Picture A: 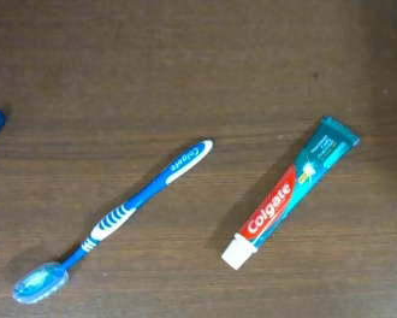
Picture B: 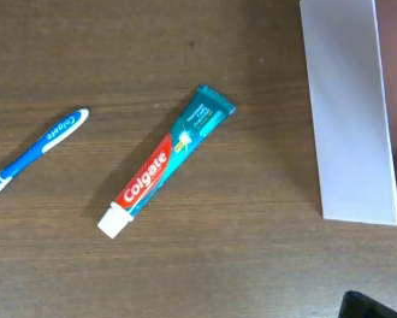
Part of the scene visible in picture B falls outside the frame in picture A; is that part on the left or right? right
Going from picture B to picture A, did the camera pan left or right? left
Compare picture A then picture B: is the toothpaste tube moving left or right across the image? left
